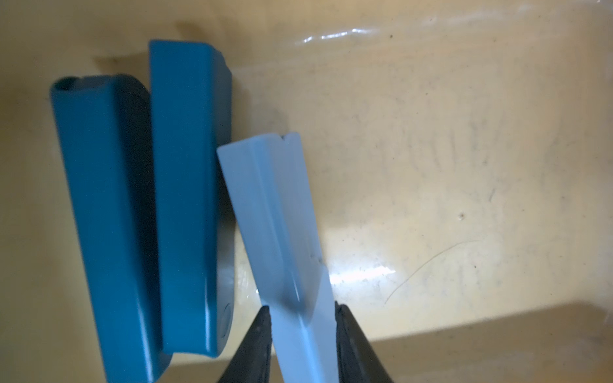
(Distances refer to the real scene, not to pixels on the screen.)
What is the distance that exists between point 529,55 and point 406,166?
85mm

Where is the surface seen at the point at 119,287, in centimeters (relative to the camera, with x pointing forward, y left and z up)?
(10.0, 8.7, -4.2)

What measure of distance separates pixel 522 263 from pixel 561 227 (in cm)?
3.1

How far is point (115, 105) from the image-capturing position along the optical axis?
0.299ft

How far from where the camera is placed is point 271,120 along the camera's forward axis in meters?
0.120

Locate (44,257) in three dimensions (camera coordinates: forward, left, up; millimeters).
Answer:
(113, 138, -32)

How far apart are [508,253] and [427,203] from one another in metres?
0.064

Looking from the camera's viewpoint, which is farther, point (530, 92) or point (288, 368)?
point (530, 92)

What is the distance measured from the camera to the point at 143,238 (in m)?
0.102

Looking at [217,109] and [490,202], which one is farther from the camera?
[490,202]

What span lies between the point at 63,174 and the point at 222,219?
0.322 ft

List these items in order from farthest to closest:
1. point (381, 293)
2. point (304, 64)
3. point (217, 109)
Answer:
1. point (381, 293)
2. point (304, 64)
3. point (217, 109)

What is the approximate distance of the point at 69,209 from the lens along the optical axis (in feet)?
0.400

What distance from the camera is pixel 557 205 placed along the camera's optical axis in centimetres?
13.7

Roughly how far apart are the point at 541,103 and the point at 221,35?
0.579 ft

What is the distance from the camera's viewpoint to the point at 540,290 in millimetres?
147

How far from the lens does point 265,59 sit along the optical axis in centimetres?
11.3

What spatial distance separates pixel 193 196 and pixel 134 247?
1.48 inches

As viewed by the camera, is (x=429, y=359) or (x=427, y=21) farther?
(x=429, y=359)

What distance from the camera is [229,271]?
0.117 m

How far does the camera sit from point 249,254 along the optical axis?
91 mm

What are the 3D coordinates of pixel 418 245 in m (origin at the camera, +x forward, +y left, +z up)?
(0.136, -0.069, -0.031)

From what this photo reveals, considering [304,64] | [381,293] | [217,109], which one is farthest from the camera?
[381,293]
